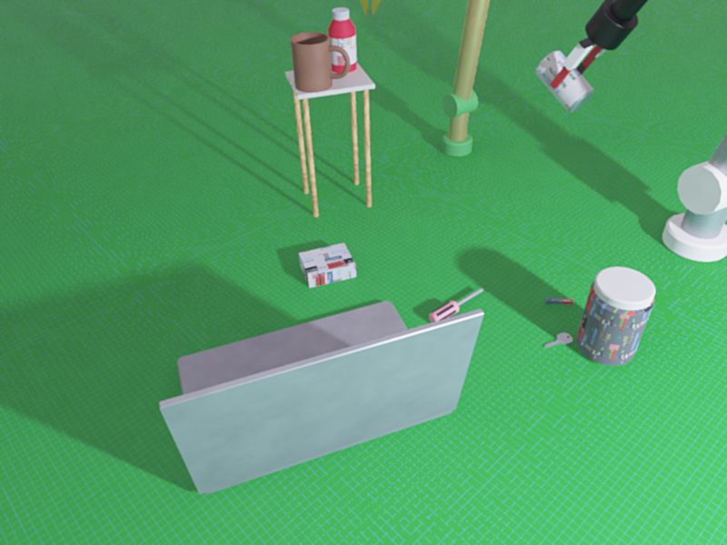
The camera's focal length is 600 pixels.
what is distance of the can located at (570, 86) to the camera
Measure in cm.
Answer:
126.0
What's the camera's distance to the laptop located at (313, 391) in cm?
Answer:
65.9
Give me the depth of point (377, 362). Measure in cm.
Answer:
66.3
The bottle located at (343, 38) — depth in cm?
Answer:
107.8
